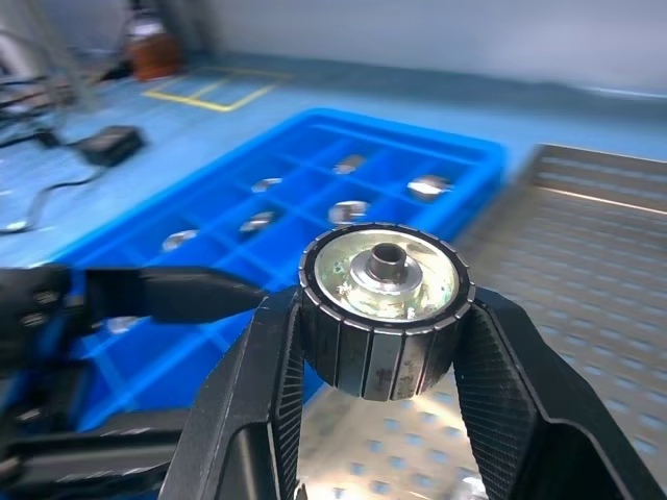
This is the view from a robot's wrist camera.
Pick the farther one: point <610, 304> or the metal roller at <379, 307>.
point <610, 304>
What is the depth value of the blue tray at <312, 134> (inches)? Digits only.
18.3
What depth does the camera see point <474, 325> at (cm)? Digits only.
8.0
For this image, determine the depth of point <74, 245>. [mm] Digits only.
325
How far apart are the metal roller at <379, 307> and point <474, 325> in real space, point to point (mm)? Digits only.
19
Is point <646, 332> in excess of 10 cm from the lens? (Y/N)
Y.
